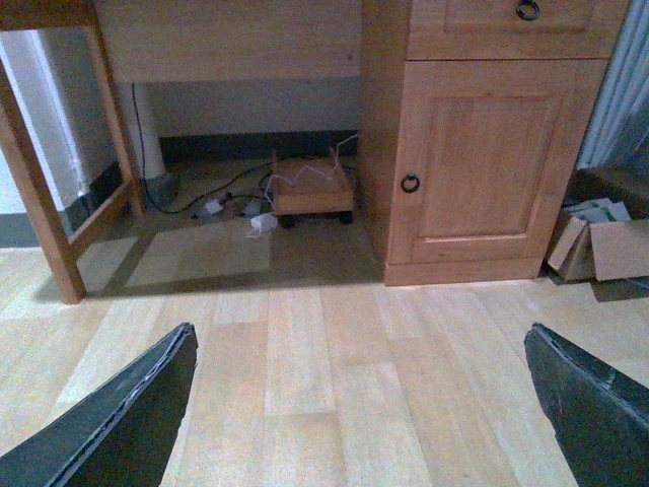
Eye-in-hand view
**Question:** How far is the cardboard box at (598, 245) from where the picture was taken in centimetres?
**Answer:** 98.0

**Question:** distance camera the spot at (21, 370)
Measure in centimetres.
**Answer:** 80.6

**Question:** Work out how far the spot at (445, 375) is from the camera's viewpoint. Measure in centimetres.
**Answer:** 79.1

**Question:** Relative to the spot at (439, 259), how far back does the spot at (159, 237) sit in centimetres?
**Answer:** 23.1

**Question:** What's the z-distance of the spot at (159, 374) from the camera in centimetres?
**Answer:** 8.2

